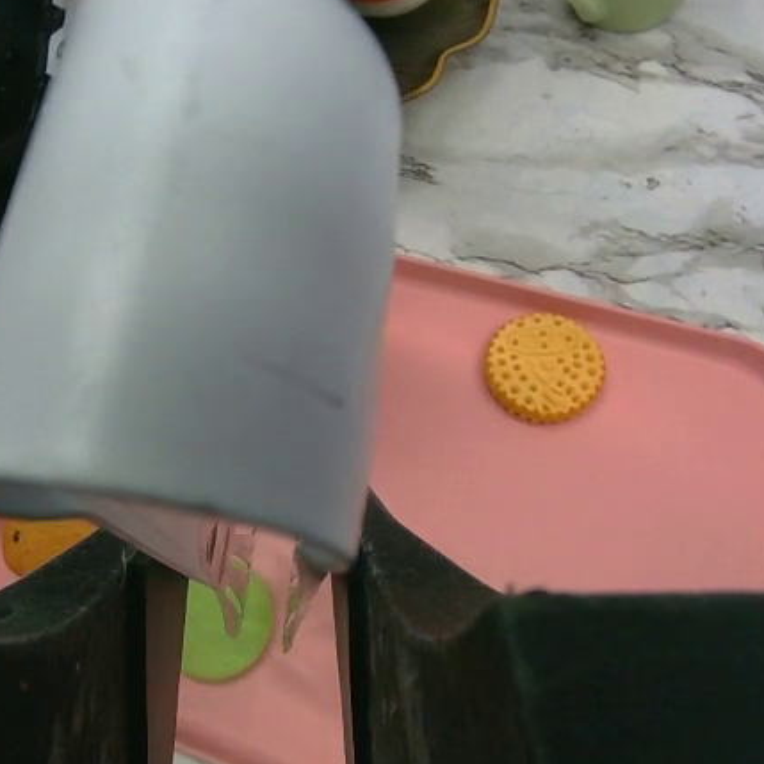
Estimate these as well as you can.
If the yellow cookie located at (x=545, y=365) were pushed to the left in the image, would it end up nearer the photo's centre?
yes
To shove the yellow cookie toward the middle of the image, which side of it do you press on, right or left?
right
